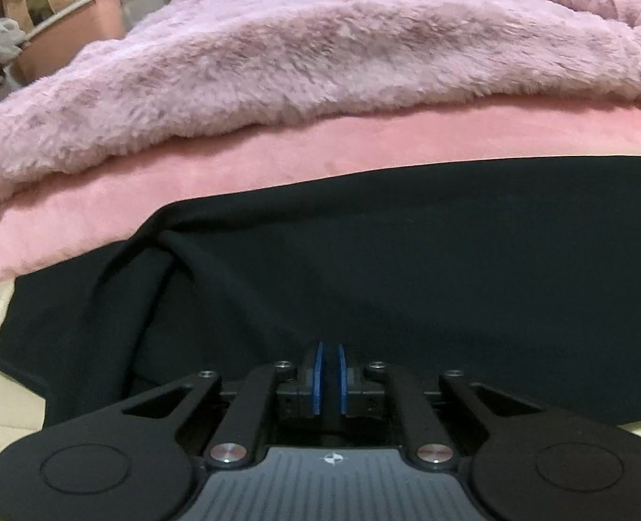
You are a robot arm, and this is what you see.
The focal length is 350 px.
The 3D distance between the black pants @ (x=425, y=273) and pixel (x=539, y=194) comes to 4.3 inches.
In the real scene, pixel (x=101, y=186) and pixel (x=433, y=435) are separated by 13.0 inches, point to point.
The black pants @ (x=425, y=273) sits 7.1 inches from the camera.
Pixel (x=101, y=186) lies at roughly 11.0 inches from the camera.
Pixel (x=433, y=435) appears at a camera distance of 2.5 inches.
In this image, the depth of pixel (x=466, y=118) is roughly 10.7 inches.
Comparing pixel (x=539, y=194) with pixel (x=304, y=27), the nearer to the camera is pixel (x=539, y=194).
